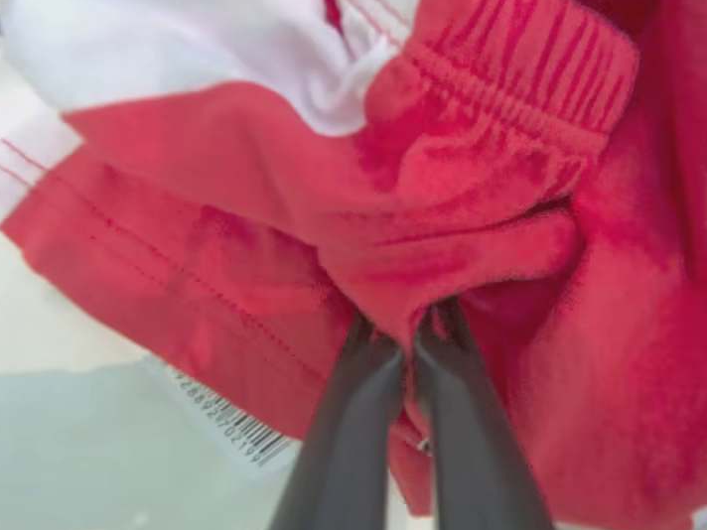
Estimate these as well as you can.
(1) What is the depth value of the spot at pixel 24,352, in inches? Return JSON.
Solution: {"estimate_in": 6}
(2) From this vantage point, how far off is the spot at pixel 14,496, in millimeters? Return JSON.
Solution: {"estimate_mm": 146}
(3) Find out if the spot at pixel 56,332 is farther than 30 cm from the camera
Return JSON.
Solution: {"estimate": false}
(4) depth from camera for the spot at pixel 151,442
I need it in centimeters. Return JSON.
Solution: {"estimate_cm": 15}
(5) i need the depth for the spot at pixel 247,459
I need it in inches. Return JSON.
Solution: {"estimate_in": 6}
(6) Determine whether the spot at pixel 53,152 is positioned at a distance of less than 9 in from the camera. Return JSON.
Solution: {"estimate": true}
